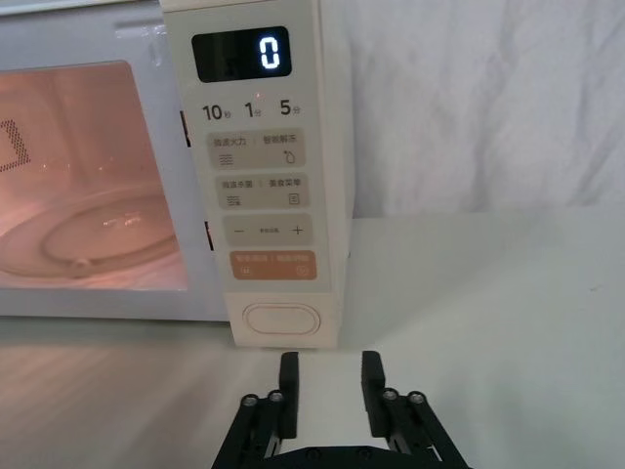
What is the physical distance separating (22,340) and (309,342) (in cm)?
26.5

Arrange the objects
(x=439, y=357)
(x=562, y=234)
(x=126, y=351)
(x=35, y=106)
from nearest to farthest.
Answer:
(x=439, y=357)
(x=126, y=351)
(x=562, y=234)
(x=35, y=106)

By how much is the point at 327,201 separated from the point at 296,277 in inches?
2.34

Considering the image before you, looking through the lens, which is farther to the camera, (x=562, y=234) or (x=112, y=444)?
(x=562, y=234)

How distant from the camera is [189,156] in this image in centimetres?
23.3

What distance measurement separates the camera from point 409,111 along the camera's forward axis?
535mm

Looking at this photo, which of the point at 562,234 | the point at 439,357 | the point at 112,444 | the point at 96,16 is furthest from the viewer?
the point at 562,234

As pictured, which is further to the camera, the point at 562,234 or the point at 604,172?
the point at 604,172

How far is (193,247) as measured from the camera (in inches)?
10.93

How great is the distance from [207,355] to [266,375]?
0.056 metres

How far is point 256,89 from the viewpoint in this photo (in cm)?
20.8

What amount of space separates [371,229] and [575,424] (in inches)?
11.82

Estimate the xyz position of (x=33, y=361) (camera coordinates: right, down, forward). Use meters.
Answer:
(-0.233, 0.104, 0.319)

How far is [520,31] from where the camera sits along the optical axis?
48.5 centimetres

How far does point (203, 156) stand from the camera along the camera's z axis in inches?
9.04

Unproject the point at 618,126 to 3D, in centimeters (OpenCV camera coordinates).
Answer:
(42.3, -15.2, 52.5)

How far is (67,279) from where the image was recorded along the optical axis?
34.3 cm

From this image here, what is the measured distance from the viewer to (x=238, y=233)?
25.1 centimetres

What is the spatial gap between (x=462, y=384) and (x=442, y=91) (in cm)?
40.2

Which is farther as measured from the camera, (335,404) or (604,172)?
(604,172)

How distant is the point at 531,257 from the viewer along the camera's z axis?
1.326ft

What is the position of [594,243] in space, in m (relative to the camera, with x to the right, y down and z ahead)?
(0.310, 0.007, 0.418)

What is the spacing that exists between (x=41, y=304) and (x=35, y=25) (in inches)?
9.50
